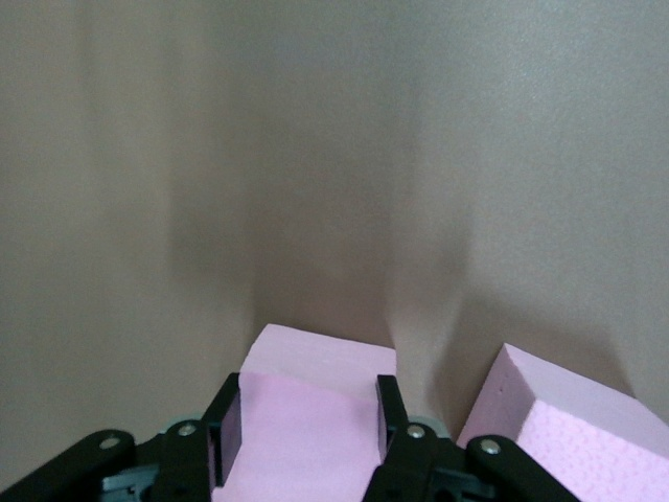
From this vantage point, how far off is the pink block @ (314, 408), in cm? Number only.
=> 14
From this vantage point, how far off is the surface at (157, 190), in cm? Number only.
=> 21
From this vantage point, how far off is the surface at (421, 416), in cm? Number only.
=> 19
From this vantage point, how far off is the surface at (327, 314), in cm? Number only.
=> 20
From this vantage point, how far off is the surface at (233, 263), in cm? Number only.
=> 21
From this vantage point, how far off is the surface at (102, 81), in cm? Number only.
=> 21
